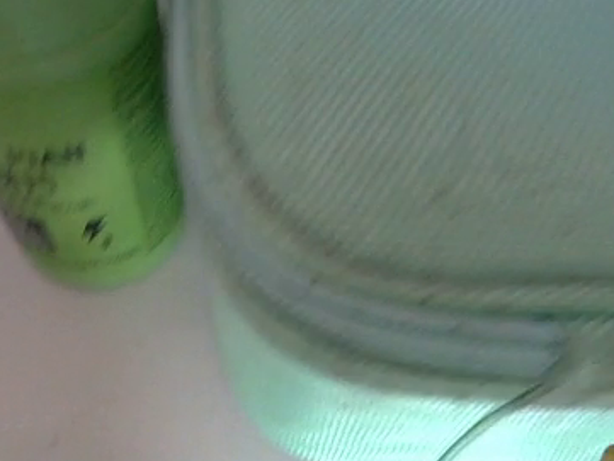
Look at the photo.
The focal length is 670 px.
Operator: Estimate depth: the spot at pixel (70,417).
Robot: 16.2 cm, roughly.
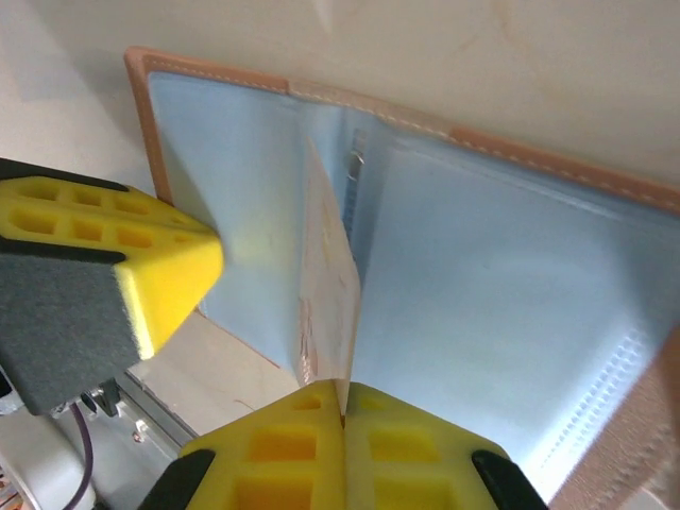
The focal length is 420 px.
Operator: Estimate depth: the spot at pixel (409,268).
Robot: 10.1 cm, roughly.
